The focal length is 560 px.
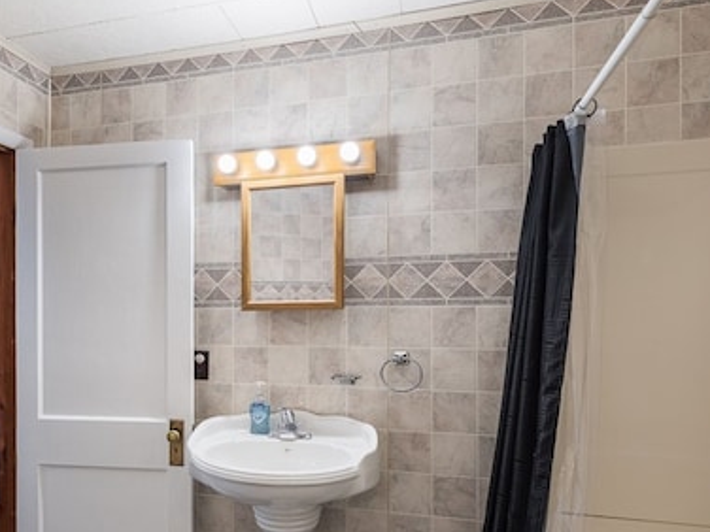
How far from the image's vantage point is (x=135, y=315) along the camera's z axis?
203cm

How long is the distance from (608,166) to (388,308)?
817mm

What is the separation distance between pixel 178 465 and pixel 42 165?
1.30 m

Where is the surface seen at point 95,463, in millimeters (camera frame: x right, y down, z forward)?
(-1011, 770, 1972)

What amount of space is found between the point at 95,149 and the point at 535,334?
1690 millimetres

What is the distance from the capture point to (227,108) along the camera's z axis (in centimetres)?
221

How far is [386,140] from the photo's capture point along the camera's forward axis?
212 centimetres

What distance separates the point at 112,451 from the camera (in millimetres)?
1978

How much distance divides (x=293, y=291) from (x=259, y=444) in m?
0.57

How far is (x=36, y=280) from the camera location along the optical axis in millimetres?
2029

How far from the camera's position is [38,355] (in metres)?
2.00

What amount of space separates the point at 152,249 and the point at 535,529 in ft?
5.11

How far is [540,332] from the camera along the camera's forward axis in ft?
5.41

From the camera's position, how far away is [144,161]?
2.06 m

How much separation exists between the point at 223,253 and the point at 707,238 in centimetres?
158

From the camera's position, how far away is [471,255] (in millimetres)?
2057

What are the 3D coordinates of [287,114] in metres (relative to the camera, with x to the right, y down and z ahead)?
(-0.27, -0.58, 2.18)

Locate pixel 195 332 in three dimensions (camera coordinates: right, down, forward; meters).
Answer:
(-0.64, 0.27, 2.12)
